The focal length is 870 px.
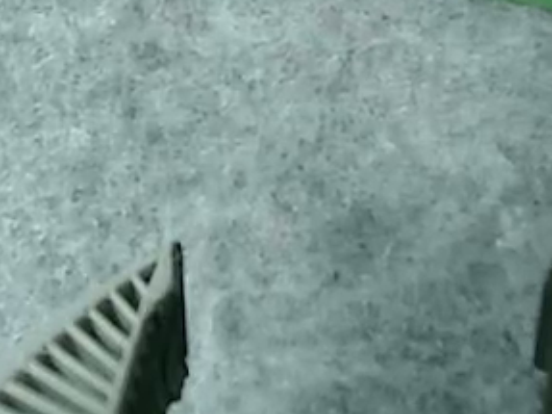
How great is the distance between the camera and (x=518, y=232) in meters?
0.15

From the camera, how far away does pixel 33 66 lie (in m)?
0.19

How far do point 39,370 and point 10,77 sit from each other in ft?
0.37

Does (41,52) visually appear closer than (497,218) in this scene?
No

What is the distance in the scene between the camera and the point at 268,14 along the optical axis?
0.18 m

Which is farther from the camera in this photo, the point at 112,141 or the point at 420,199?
the point at 112,141

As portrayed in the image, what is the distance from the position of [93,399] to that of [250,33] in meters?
0.10

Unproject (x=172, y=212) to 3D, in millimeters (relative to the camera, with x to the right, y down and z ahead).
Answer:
(-21, 1, 174)

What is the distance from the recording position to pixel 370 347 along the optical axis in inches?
6.12

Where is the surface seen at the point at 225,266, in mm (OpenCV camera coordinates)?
(-10, 11, 167)

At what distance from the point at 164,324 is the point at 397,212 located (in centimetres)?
6.4

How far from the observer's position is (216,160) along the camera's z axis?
0.569ft

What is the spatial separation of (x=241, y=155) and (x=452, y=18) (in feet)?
0.16

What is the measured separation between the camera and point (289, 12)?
177 millimetres

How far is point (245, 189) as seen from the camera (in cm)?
17.0

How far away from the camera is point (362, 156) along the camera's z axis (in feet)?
0.54

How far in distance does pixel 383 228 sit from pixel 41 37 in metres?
0.09

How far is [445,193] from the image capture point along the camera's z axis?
15.8 cm

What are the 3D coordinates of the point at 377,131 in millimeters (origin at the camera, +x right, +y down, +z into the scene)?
(19, -14, 165)

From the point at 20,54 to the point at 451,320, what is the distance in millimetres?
112

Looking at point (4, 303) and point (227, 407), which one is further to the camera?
point (4, 303)
